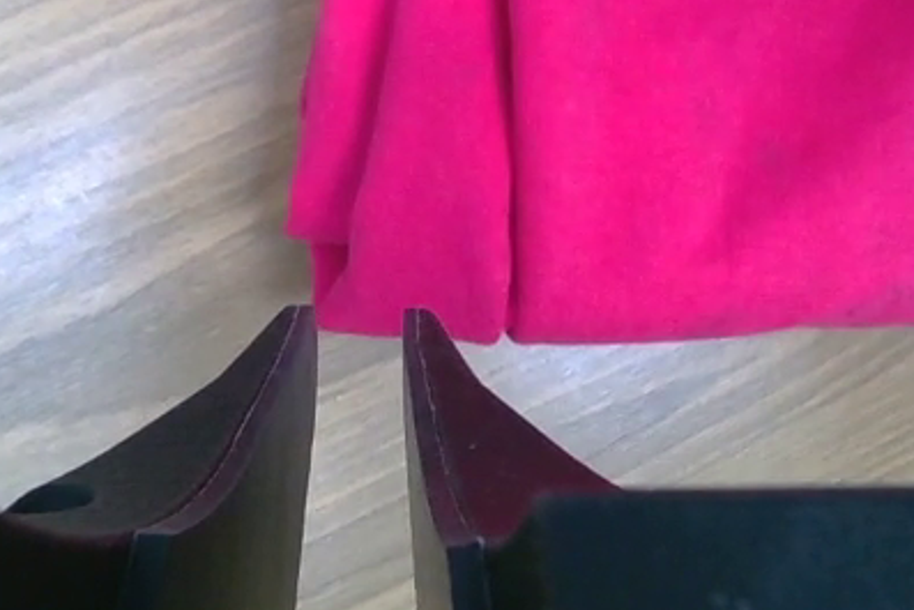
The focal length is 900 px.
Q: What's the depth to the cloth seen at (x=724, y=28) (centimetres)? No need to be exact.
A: 19
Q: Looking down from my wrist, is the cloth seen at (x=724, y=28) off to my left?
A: no
